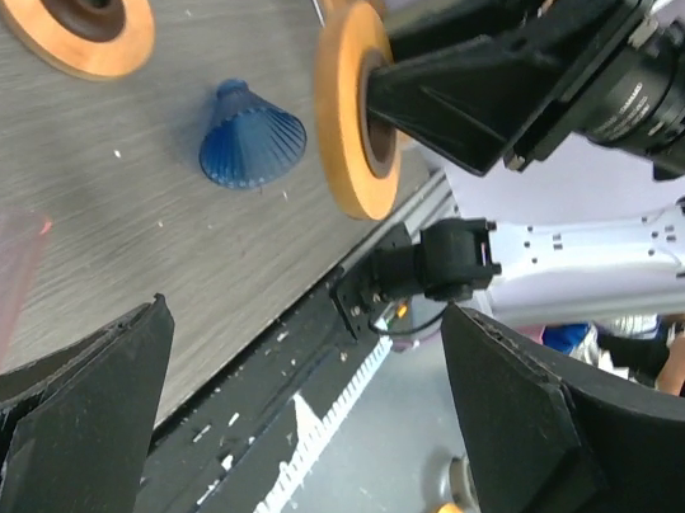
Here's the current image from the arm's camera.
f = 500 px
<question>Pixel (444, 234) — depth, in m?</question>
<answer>0.538 metres</answer>
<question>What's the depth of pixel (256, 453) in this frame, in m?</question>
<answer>0.423 metres</answer>
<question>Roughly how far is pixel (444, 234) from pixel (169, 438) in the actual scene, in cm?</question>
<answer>33.4 centimetres</answer>
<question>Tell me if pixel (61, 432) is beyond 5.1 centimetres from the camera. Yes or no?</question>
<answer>Yes</answer>
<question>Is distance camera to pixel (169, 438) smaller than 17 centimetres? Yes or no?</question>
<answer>No</answer>
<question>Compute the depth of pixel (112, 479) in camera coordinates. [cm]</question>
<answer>10.1 centimetres</answer>
